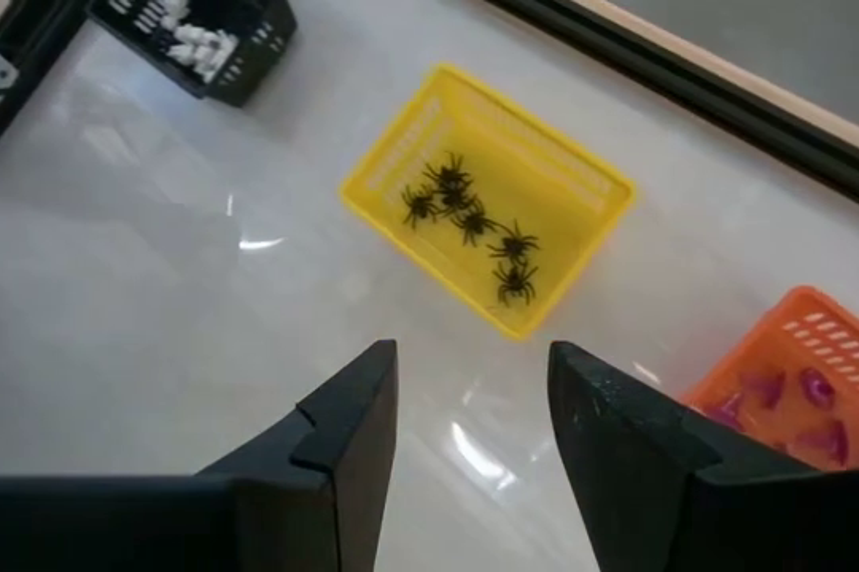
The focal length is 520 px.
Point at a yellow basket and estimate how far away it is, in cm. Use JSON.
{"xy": [546, 188], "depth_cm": 35.2}
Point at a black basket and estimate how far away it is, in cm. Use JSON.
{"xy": [245, 70], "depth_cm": 42.0}
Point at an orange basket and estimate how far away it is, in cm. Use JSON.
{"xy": [815, 386], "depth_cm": 29.7}
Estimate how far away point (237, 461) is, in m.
0.06
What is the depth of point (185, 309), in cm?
41.6
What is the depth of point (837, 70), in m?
1.08
